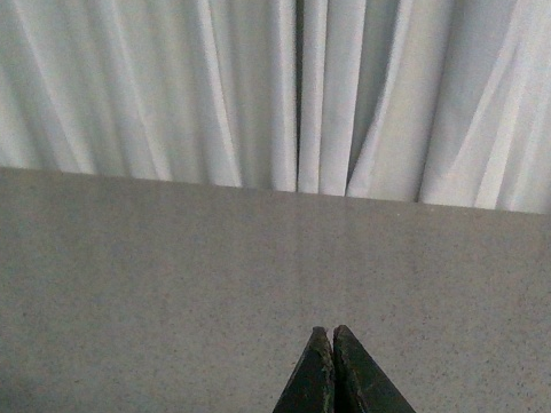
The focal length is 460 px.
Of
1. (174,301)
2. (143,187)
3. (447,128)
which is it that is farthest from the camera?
(143,187)

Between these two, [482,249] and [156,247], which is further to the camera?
[156,247]

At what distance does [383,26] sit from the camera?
541mm

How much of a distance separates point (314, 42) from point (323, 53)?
1.7 centimetres

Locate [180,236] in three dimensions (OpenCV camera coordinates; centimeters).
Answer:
(-12.4, 4.0, 60.3)

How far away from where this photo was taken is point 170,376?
391 millimetres

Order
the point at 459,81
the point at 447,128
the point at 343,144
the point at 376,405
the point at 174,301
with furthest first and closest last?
the point at 343,144 > the point at 447,128 > the point at 459,81 > the point at 174,301 > the point at 376,405

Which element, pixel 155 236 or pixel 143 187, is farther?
pixel 143 187

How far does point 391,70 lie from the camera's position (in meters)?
0.550

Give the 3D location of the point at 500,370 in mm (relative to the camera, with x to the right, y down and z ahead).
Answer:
(194, 141, 375)

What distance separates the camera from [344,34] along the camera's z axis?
0.543 metres

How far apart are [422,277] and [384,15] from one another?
30.4 cm

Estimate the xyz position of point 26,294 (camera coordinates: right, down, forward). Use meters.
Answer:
(-0.272, 0.097, 0.503)

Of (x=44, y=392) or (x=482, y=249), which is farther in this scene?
(x=482, y=249)

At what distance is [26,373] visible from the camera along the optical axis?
402 millimetres

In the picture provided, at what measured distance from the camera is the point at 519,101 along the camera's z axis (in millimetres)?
532

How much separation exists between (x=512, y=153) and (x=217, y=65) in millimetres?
404

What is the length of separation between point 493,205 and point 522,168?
0.207 ft

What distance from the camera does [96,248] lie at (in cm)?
58.1

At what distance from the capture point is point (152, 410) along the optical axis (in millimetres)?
360

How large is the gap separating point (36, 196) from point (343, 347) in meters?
0.743

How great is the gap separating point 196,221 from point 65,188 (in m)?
0.256

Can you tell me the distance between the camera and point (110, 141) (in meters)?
0.766
